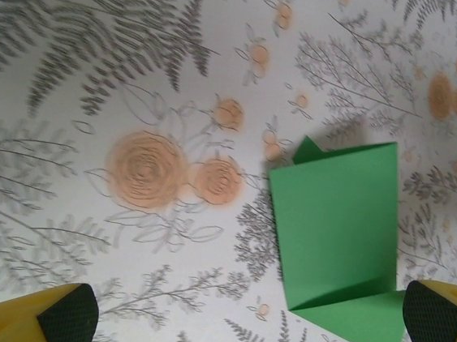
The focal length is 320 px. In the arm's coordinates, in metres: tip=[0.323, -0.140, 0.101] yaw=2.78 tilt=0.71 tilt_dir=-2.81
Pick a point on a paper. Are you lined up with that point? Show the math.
Paper: at (334, 200)
Going straight down, the gripper lands at: (158, 244)
Gap right in the picture ≈ 0.112 m
Gap up in the picture ≈ 0.018 m
Picture right, in the arm's axes = (cos(yaw), sin(yaw)) = (cos(2.78), sin(2.78)) = (-0.935, 0.354)
Picture up, in the arm's axes = (-sin(yaw), cos(yaw)) = (-0.354, -0.935)
Move = gap right × picture right + gap up × picture up = 0.112 × (-0.935, 0.354) + 0.018 × (-0.354, -0.935) = (-0.111, 0.023) m
Goal = tip + move = (0.323, -0.140) + (-0.111, 0.023) = (0.212, -0.117) m
Distance to move = √((-0.111)² + 0.023²) = 0.113 m
Lined up (within 0.02 m)? 0.113 ≥ 0.02, so no
